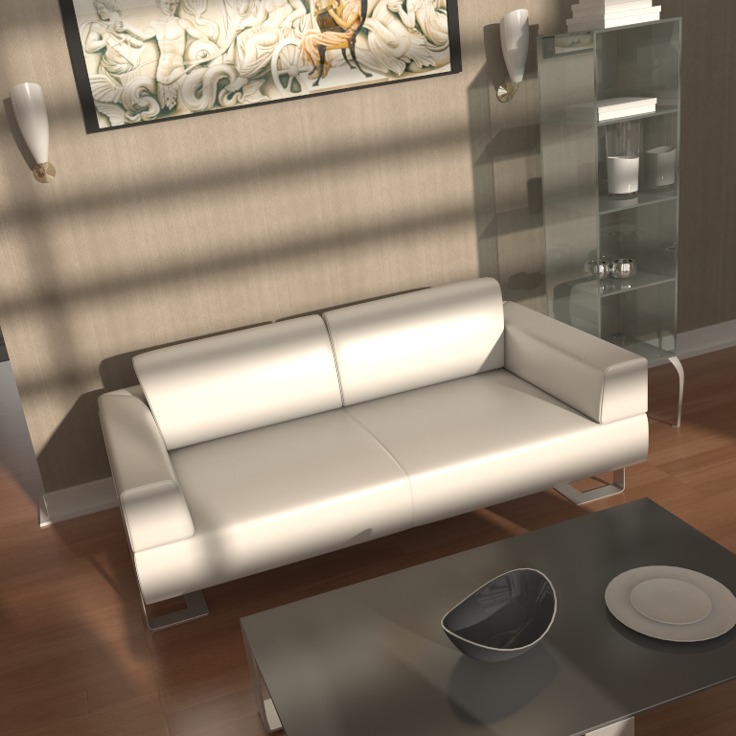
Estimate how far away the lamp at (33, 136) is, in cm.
304.7
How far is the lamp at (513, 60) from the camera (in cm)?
345.9
